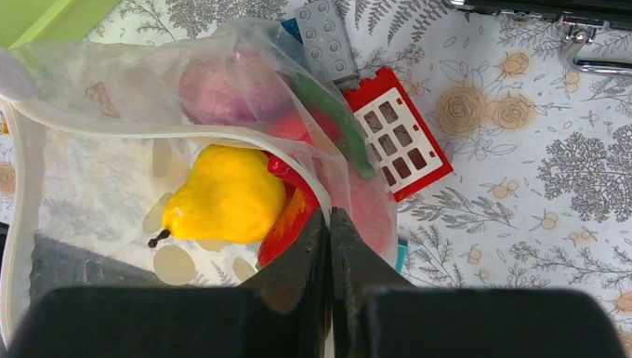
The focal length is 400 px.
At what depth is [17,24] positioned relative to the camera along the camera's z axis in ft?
1.41

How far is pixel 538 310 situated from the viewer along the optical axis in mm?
32

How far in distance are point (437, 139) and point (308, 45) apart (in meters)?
0.14

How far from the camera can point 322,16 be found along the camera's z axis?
0.31 meters

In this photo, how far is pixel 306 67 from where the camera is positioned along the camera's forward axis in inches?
12.33

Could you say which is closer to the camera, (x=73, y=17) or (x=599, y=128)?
(x=599, y=128)

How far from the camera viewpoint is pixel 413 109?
31.1cm

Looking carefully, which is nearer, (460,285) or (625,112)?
(625,112)

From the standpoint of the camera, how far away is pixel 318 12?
1.010 ft

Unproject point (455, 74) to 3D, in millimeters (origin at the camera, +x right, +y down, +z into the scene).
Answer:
(117, -87, 329)

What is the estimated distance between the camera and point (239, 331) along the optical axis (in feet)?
0.11

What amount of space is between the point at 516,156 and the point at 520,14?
114 millimetres

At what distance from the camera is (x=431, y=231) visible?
358 mm

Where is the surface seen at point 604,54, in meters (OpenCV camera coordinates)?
(0.225, -0.097, 0.298)

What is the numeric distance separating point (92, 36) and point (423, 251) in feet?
1.28

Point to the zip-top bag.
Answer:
(101,87)

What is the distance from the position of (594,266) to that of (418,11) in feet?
0.85

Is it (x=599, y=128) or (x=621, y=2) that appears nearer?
(x=621, y=2)
